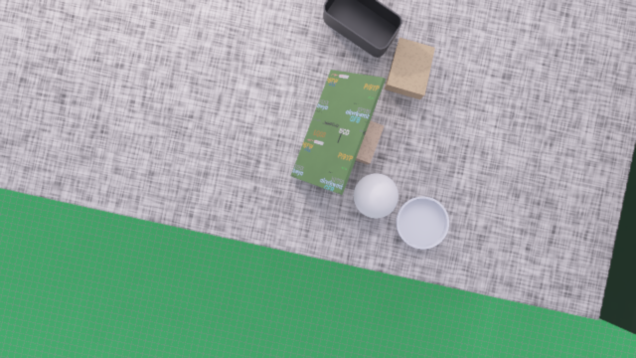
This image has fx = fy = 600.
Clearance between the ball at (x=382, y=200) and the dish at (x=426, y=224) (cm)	1.2
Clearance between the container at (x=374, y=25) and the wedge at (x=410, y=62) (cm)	0.5
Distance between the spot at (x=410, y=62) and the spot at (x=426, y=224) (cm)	25.0
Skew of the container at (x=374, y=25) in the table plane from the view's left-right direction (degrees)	34
